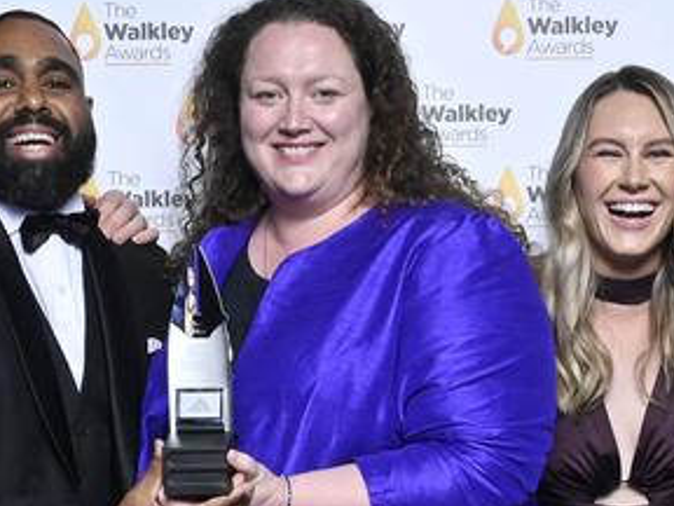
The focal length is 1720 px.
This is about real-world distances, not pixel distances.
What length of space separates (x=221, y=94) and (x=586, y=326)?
714mm

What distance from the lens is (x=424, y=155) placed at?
8.46ft

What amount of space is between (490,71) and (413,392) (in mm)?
1381

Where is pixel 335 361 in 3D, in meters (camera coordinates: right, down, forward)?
(0.00, 0.15, 2.31)

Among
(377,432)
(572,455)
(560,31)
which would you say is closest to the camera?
(377,432)

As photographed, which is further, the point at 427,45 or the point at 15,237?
the point at 427,45

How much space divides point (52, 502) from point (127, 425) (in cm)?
20

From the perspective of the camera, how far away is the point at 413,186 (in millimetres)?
2533

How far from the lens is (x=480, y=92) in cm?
356

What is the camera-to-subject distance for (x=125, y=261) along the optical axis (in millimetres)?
2805

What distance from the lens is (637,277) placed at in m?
2.93

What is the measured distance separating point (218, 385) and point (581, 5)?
1.69m

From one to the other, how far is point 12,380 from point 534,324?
0.76 m

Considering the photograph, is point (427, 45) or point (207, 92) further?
point (427, 45)

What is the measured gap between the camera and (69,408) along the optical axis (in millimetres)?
2546

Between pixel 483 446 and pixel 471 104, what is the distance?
4.54 ft

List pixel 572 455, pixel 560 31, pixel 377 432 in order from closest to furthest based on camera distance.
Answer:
pixel 377 432, pixel 572 455, pixel 560 31

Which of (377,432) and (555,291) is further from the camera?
(555,291)

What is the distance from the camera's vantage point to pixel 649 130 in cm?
292

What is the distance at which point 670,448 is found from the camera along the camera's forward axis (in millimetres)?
2724

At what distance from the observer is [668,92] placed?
294 centimetres

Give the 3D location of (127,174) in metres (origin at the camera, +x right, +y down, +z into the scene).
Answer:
(-0.44, -0.16, 3.62)

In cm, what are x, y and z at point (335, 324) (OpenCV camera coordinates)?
(0, 10, 233)
